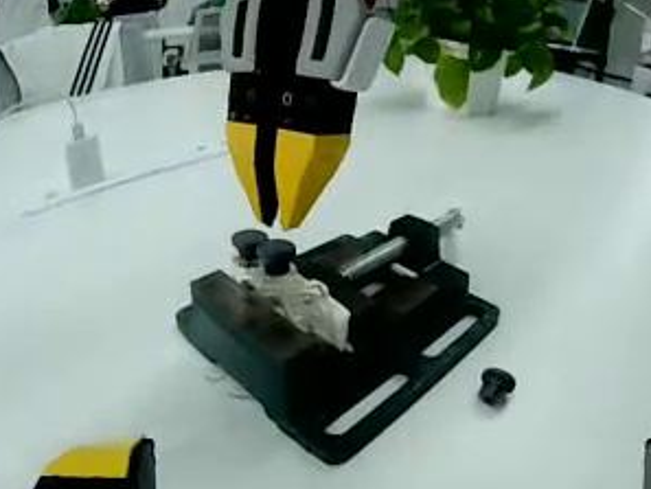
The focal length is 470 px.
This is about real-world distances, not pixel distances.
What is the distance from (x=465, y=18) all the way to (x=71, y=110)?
75.4 centimetres

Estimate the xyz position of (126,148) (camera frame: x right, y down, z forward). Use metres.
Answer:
(-0.271, -0.128, 0.577)

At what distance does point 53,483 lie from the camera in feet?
0.223

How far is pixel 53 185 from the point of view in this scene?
1.529ft

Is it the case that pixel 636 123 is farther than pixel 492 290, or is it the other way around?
pixel 636 123

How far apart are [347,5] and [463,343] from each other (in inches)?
7.32

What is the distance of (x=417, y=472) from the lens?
0.595ft

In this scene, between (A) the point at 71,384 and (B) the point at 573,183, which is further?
(B) the point at 573,183

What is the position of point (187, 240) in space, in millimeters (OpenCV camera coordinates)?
(-111, -4, 361)

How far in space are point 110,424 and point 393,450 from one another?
0.137 metres

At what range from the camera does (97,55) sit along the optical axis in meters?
0.984

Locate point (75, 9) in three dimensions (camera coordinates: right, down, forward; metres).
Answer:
(-1.646, -1.463, 2.381)

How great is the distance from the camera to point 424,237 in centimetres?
28.4

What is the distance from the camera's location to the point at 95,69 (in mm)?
983

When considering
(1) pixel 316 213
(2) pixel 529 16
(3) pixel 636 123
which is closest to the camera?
(1) pixel 316 213

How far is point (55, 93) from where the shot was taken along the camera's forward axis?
3.011 feet

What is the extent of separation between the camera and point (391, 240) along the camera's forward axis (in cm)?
29.4

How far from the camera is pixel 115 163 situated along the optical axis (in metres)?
0.522

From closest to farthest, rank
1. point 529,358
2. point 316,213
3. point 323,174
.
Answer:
point 323,174 < point 529,358 < point 316,213

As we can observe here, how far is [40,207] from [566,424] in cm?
48.5

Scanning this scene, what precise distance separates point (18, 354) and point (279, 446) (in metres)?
0.175

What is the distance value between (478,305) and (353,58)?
0.180 m

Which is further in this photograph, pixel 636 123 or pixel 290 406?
pixel 636 123
